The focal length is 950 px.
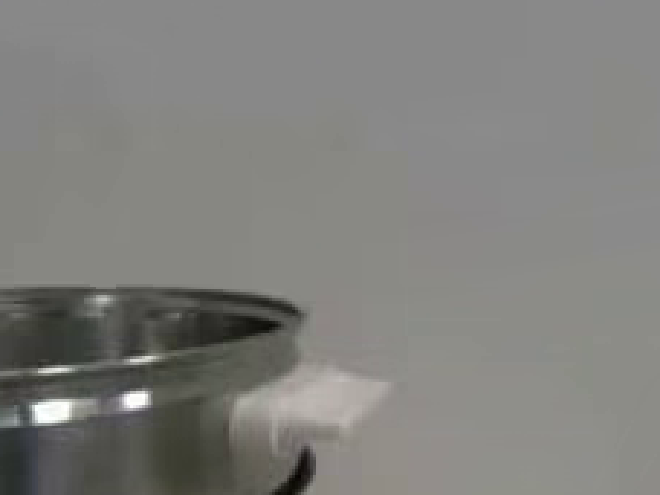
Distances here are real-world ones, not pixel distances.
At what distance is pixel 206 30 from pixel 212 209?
0.13 meters

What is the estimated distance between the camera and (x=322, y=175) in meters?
0.67

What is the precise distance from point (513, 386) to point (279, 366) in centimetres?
30.4

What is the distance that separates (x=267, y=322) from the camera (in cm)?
47.9

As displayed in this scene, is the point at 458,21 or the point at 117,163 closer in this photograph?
the point at 458,21

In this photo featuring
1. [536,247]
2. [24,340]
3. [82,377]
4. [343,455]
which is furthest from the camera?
[343,455]

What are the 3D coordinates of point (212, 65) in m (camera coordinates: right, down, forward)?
(-0.081, -0.127, 0.690)

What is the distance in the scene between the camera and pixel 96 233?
2.392 feet

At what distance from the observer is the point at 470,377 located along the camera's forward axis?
658 millimetres

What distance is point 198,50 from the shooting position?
692mm

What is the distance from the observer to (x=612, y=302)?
62.2cm

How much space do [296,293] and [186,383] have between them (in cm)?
34.8

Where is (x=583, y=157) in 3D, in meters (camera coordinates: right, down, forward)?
(0.167, -0.059, 0.618)

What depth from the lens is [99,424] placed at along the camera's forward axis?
12.45 inches

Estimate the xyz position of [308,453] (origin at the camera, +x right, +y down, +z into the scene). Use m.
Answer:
(-0.009, 0.092, 0.420)

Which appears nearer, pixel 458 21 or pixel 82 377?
pixel 82 377

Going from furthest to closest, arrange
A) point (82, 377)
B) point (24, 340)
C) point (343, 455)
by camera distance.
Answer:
point (343, 455), point (24, 340), point (82, 377)

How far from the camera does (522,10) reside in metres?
0.62

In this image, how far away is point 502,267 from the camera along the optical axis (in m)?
0.64

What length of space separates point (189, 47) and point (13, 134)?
0.517 feet

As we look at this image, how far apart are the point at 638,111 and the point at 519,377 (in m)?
0.20

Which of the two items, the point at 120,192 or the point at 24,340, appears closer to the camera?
the point at 24,340

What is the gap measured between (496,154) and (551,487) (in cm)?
23.5
